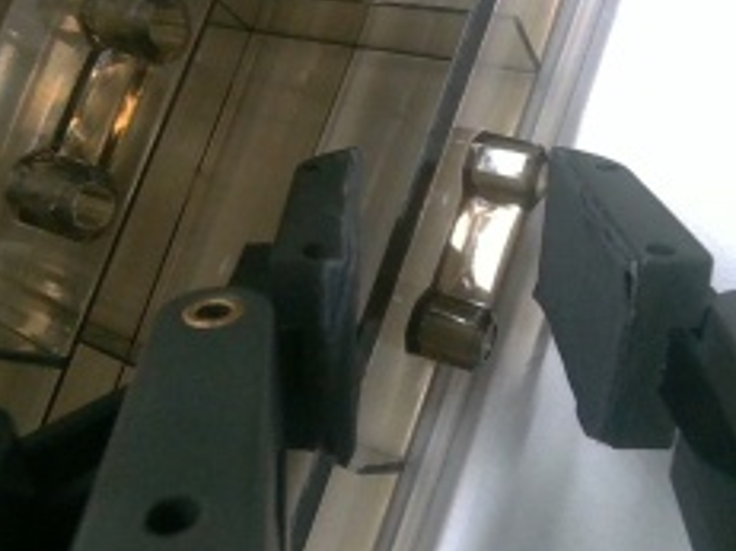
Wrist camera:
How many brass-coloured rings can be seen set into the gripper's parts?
One
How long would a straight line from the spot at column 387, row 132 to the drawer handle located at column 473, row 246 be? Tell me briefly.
Straight line: 3.4cm.
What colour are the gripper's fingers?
Dark grey
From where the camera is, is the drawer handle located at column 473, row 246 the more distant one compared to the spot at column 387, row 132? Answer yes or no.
no
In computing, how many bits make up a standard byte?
Eight bits
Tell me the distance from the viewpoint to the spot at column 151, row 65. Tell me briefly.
The camera is 9.3cm from the spot at column 151, row 65.
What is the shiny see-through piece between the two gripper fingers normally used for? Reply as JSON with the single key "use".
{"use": "pulling a drawer open or pushing it closed"}
